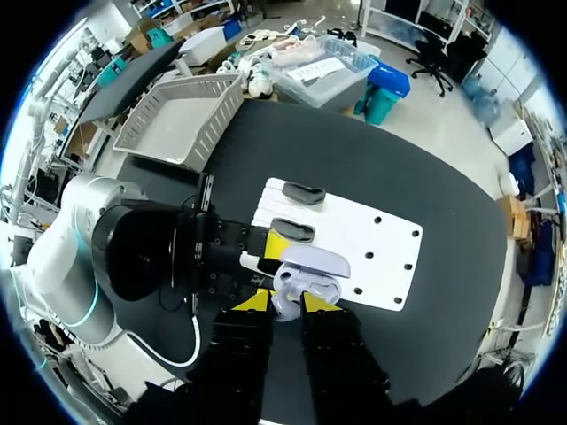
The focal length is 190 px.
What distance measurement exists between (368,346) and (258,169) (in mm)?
387

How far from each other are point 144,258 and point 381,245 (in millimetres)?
314

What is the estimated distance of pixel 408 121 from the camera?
114.6 cm

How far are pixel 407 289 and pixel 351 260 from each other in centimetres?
12.2

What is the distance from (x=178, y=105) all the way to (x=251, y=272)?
51.5 centimetres

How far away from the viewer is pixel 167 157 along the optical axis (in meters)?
0.37

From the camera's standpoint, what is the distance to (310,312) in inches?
3.33

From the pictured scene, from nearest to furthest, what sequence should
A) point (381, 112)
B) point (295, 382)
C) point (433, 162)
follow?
1. point (295, 382)
2. point (433, 162)
3. point (381, 112)

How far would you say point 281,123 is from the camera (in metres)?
0.35

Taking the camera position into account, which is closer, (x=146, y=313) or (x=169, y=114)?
(x=146, y=313)

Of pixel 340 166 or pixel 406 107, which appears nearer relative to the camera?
pixel 340 166

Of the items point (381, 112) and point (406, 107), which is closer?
point (381, 112)

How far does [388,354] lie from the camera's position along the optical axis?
0.817 feet

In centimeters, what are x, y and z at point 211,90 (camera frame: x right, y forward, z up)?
(-19.6, 36.4, 33.9)

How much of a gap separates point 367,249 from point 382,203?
0.09m

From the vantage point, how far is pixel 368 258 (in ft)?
0.92

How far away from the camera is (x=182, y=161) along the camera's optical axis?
0.27m

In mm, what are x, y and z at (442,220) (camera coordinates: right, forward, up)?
(313, 282, 3)

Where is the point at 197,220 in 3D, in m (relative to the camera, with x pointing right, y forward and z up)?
(-0.072, 0.137, 0.002)

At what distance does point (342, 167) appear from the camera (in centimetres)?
32.0

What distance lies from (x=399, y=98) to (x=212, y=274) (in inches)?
52.85

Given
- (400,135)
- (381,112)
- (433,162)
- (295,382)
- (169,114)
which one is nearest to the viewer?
(295,382)

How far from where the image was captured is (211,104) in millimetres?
386
